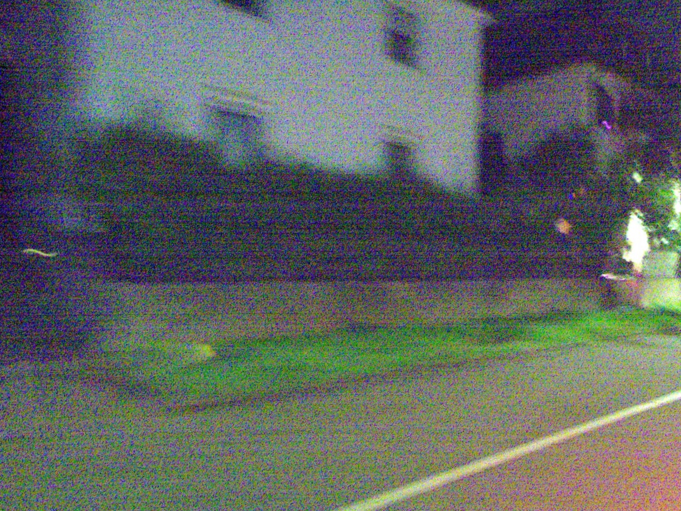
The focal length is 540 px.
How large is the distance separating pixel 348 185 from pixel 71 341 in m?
4.46

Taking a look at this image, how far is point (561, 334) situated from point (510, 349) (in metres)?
1.75

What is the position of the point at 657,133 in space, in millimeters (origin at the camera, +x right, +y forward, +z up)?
(9997, 16359, 3704)

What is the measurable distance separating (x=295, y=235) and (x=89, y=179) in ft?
9.71

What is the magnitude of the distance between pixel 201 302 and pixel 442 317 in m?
4.77

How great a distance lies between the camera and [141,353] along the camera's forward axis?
665 centimetres

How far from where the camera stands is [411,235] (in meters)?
9.99

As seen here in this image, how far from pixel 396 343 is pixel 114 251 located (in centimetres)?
395

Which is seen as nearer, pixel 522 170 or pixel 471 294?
pixel 471 294

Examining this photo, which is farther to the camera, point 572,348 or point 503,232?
point 503,232

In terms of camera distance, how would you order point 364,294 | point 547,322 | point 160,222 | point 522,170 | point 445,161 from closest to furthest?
point 160,222 < point 364,294 < point 547,322 < point 445,161 < point 522,170

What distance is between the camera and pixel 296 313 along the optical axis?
336 inches

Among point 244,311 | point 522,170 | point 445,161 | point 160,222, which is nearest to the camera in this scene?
point 160,222

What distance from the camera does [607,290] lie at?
46.2ft

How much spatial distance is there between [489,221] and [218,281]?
5.53m

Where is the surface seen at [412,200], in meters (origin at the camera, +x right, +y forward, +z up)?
(1.26, 9.34, 0.91)

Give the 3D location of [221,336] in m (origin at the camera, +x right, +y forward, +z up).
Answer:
(-1.68, 7.85, -1.10)

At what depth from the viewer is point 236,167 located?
7600mm

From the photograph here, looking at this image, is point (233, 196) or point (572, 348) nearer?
point (233, 196)

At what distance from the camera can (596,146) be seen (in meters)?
15.4

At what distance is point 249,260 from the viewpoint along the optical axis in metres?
8.27

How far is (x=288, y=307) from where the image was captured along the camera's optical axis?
27.8 feet

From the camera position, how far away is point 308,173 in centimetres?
850
